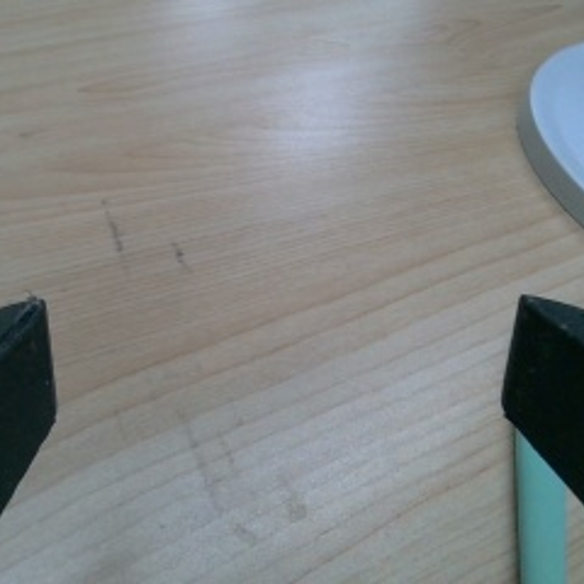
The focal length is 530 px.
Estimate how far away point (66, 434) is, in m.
0.158
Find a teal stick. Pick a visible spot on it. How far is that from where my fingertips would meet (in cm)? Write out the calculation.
Where the fingertips would meet: at (269, 327), depth: about 11.4 cm
Teal stick: at (541, 485), depth: about 15.5 cm
Forward = object depth - fingertip depth = 15.5 - 11.4 = 4.1 cm
Right of the fingertips: about 8.4 cm
Down from the fingertips: about 5.0 cm
Distance = sqrt(forward^2 + right^2 + down^2) = sqrt(4.1^2 + 8.4^2 + 5.0^2) = 10.6 cm
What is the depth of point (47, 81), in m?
0.266
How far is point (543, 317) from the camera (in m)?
0.085
